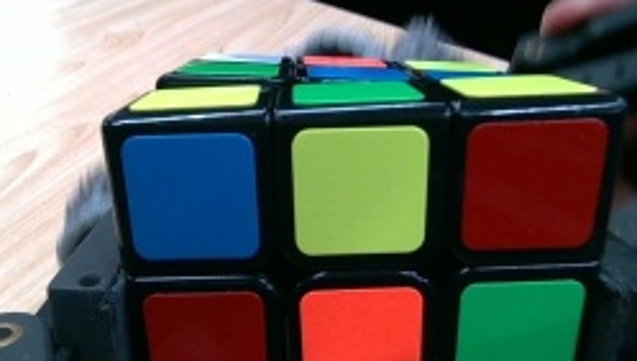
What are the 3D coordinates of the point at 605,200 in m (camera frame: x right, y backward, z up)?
(0.036, -0.073, -0.003)

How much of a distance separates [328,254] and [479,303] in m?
0.021

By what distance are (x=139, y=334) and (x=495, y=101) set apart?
0.184 ft

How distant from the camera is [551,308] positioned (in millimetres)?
76

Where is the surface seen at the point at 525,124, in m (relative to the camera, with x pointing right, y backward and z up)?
(0.025, -0.069, 0.007)

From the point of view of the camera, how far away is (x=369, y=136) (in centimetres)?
6.9

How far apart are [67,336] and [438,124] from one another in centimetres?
5.5

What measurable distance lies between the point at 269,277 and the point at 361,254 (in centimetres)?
1.3

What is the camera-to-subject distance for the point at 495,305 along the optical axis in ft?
0.246

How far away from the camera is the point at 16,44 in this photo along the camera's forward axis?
1.273ft

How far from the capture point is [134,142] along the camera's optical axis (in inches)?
2.66

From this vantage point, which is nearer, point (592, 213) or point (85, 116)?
point (592, 213)

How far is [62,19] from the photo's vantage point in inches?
17.02

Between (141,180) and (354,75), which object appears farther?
(354,75)

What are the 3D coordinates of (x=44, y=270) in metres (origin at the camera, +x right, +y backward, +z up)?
(-0.118, -0.229, -0.038)

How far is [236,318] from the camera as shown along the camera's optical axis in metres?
0.074

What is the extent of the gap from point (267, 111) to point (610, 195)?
0.147 feet

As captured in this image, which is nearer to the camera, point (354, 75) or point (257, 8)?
point (354, 75)

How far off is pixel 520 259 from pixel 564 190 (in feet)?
0.034

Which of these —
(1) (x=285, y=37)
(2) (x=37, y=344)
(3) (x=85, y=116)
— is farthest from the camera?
(1) (x=285, y=37)

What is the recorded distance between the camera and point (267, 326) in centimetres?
7.5

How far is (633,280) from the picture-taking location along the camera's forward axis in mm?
75

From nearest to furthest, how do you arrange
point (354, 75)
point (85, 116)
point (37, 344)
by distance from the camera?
point (37, 344), point (354, 75), point (85, 116)
